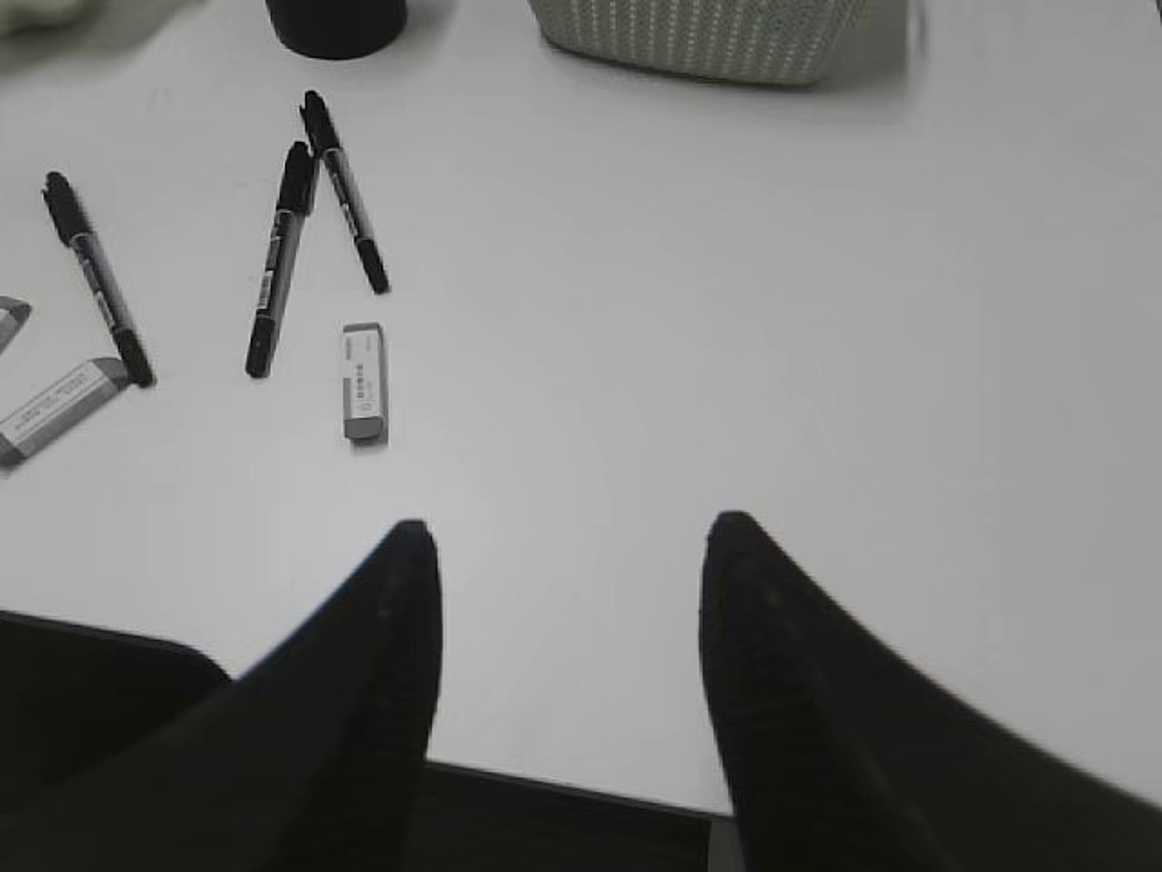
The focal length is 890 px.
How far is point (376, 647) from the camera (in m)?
0.09
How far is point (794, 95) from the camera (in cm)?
47.6
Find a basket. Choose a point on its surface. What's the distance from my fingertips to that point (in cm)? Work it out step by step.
Where the fingertips would meet: at (576, 589), depth ≈ 12.1 cm
Basket: at (699, 31), depth ≈ 45.0 cm
Ahead = object depth - fingertip depth = 45.0 - 12.1 = 32.9 cm
Right of the fingertips ≈ 5.9 cm
Down from the fingertips ≈ -21.2 cm
Distance = √(ahead² + right² + down²) = √(32.9² + 5.9² + (-21.2)²) = 39.6 cm
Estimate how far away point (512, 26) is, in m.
0.50
